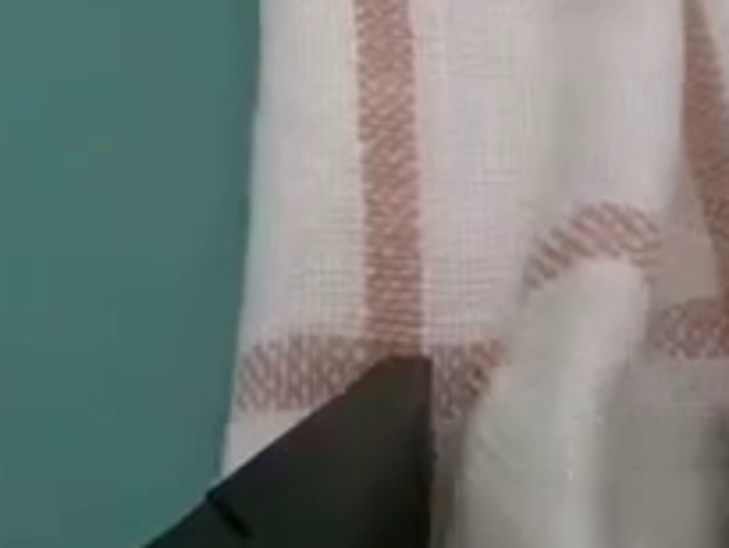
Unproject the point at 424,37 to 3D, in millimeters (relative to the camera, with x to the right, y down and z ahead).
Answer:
(7, -25, 120)

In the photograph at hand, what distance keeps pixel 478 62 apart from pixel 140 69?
39 millimetres

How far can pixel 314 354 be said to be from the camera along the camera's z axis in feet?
0.34

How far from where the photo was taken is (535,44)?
0.390 ft

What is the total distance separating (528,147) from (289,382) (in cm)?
3.3

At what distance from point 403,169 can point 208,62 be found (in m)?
0.03

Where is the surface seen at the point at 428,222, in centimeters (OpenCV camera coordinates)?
(0.6, -0.5, 11.0)

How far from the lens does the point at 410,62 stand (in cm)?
11.8

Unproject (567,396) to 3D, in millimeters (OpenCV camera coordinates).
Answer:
(18, 11, 99)

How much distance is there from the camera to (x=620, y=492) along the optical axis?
102 millimetres

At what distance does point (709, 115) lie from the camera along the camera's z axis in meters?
0.12

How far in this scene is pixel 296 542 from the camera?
2.77 inches

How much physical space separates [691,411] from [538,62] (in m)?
0.04

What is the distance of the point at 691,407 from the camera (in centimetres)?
10.6

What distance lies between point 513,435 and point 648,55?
4.3 cm

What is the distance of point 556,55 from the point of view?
118mm

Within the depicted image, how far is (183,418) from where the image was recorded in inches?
4.35
